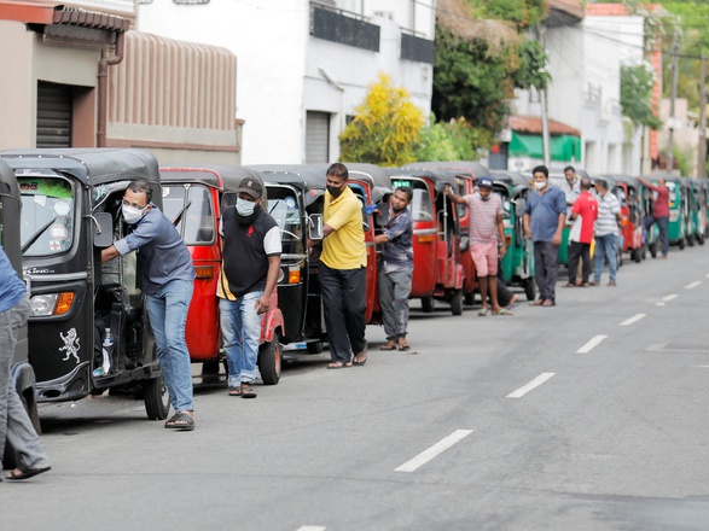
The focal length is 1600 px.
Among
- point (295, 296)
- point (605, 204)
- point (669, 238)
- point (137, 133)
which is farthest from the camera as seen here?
point (669, 238)

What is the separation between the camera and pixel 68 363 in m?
11.7

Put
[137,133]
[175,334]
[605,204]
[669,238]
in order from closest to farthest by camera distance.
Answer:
1. [175,334]
2. [137,133]
3. [605,204]
4. [669,238]

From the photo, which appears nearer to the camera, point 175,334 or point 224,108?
point 175,334

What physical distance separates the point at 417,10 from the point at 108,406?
27.9 meters

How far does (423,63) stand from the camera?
40762 mm

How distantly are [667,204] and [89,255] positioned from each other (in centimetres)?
3092

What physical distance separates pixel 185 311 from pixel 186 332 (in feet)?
6.50

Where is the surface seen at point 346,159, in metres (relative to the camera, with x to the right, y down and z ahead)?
(-0.19, -2.33, 35.35)

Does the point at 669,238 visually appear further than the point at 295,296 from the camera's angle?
Yes

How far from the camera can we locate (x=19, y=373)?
10209mm

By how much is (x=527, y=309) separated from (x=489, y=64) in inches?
802

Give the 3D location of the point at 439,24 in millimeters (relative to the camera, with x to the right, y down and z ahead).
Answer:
(2278, -6495, 43210)

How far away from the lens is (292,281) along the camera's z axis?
15991mm

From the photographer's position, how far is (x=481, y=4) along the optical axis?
46458 millimetres

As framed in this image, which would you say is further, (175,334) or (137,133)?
(137,133)

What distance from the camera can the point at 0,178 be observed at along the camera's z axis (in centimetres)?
1035

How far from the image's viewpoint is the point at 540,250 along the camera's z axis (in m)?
24.8

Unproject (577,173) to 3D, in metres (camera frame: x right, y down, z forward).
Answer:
(5.24, -2.17, 37.64)

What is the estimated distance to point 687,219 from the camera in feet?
161

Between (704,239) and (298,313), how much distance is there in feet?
130

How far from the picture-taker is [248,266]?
45.6 ft

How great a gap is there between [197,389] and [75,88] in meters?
9.86
